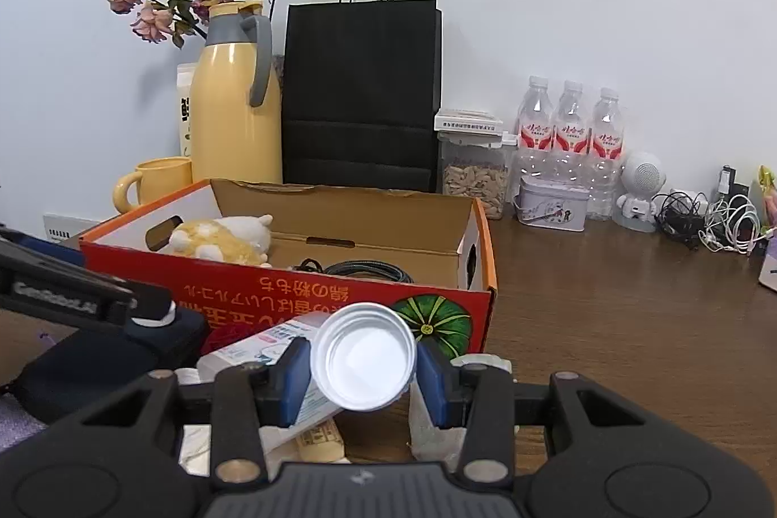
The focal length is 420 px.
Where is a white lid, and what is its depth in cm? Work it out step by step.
Location: (364, 349)
Edge pixels: (363, 302), (363, 411)
Apparent size = 411 - 302 = 109 px
Actual size ~ 3.8 cm
Depth = focal length * actual size / apparent size = 420 * 3.8 / 109 = 14.6 cm
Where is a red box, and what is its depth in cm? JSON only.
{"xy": [436, 236], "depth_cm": 46.7}
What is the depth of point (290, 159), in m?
0.690
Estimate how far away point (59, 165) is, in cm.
101.4
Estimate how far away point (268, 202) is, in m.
0.496
